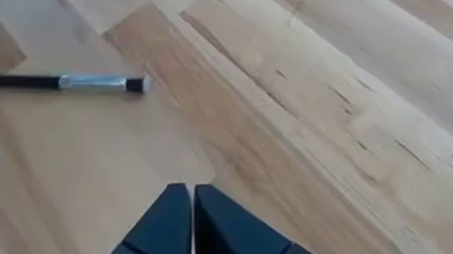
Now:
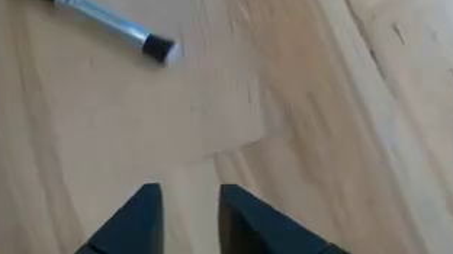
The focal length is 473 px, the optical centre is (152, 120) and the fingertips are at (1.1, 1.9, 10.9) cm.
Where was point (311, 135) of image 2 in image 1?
[248, 163]
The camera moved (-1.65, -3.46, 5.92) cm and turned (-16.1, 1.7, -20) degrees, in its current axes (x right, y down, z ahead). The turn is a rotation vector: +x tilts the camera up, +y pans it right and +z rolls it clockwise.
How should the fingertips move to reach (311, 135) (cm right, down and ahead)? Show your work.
Same point in image 1: (248, 163)
Lens distortion: small
With the camera's turn undone = (248, 163) rotated by (16.1, -1.7, 20) degrees = (237, 60)
Shift in y = 60 − 135 = -75 px
Pixels from centre = 60 − 120 = -60 px
Depth = (focal length × move down − pixels from centre × move ahead) ÷ shift = (473 × (-3.46) − (-60) × 5.92) ÷ (-75) = (-1636.58 − (-355.2)) ÷ (-75) = -1281.38 ÷ (-75) = 17.1 cm
Right of the camera = (x − centre x) × depth ÷ focal length = (311 − 152) × 17.1 ÷ 473 = 5.7 cm
Down from the camera = (y − centre y) × depth ÷ focal length = (135 − 120) × 17.1 ÷ 473 = 0.5 cm
Offset = (right, down, depth) − fingertips = (5.7, 0.5, 17.1) − (1.1, 1.9, 10.9) = (4.6, -1.4, 6.2) cm
Between the fingers? no
